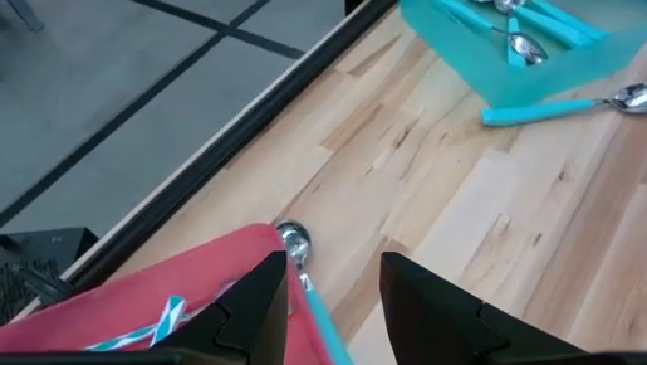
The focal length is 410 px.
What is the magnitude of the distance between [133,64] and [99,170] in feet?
2.28

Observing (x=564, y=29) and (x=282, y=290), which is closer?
(x=282, y=290)

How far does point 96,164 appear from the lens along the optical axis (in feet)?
5.47

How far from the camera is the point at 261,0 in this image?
2.27 meters

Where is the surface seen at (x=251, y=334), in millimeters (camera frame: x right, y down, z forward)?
(-11, 24, 62)

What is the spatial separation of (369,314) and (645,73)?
413 mm

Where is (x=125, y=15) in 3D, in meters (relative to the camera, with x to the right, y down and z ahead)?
(-1.173, -0.982, 2.352)

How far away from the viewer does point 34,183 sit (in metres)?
1.65

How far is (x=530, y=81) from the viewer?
1.432 ft

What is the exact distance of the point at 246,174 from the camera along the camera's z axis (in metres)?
0.45

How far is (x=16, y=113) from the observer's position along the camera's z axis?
1.93 metres

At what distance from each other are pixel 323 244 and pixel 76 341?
9.23 inches

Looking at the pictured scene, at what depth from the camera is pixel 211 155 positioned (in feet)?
1.49

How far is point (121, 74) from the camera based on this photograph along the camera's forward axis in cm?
201.7

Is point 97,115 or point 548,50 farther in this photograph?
point 97,115

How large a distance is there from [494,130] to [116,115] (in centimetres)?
182.0

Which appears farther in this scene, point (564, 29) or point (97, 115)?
point (97, 115)
